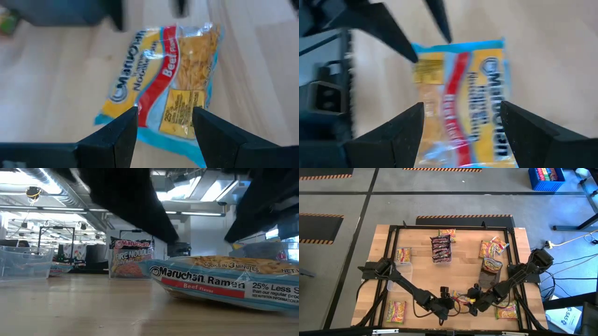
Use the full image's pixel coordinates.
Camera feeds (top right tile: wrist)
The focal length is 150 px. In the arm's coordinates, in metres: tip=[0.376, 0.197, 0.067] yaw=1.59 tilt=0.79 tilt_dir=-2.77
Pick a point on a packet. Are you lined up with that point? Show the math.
Packet: at (462, 103)
Spot straight below the gripper: (473, 118)
Offset right in the image ≈ -0.010 m
Offset up in the image ≈ 0.016 m
Image right, in the arm's axes = (cos(yaw), sin(yaw)) = (cos(1.59), sin(1.59)) = (-0.019, 1.000)
Image up, in the arm's axes = (-sin(yaw), cos(yaw)) = (-1.000, -0.019)
Move = offset right · image right + offset up · image up = -0.010 · (-0.019, 1.000) + 0.016 · (-1.000, -0.019) = (-0.016, -0.010) m
Goal = tip + move = (0.376, 0.197) + (-0.016, -0.010) = (0.360, 0.187) m
Distance to move = √((-0.016)² + (-0.010)²) = 0.019 m
Lined up (within 0.02 m)? 0.019 < 0.02, so yes
